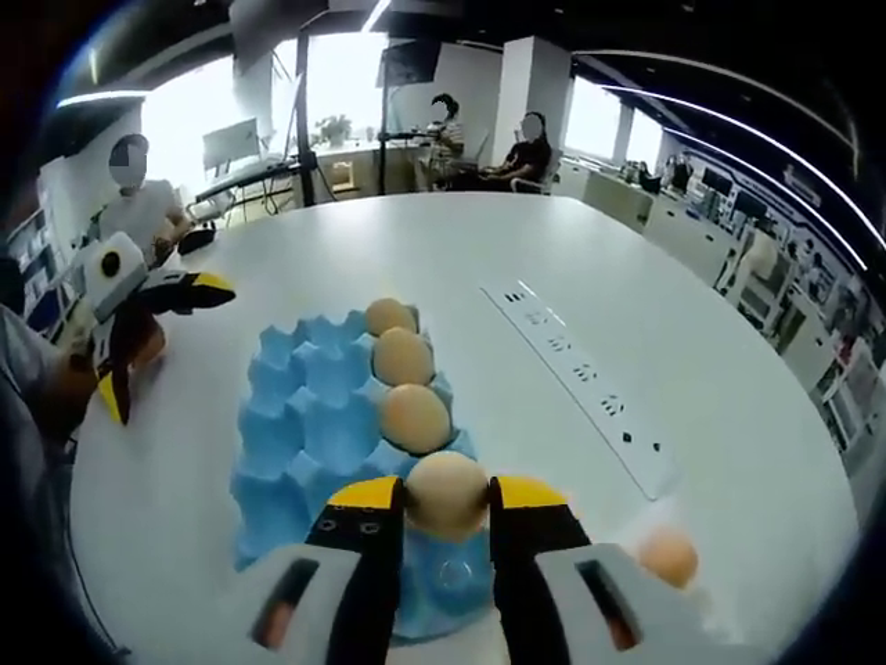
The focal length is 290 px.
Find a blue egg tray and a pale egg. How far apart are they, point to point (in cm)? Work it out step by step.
Blue egg tray: at (309, 419), depth ≈ 16.0 cm
Pale egg: at (413, 416), depth ≈ 15.6 cm
Gap across the image ≈ 6.6 cm
Depth gap = 16.0 − 15.6 = 0.4 cm
Distance = √(gap across the image² + depth gap²) = √(6.6² + 0.4²) = 6.6 cm
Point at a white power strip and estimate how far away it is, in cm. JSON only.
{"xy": [647, 456], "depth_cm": 18.7}
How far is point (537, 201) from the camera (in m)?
0.728
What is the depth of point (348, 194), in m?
2.994
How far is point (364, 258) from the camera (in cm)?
38.5
